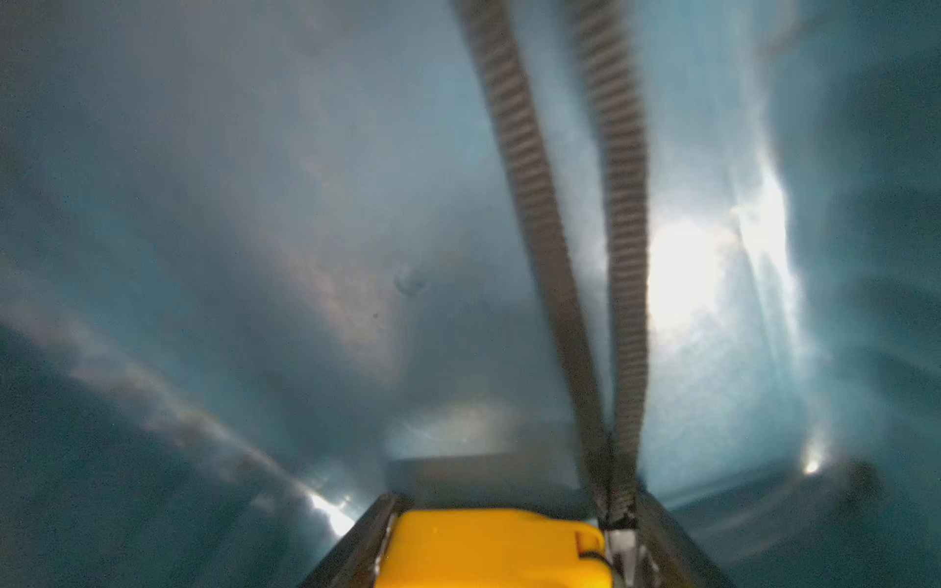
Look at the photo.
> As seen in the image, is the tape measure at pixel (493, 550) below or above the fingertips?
Below
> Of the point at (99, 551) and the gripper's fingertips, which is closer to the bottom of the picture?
The point at (99, 551)
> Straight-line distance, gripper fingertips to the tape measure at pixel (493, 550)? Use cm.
Approximately 1.9 cm
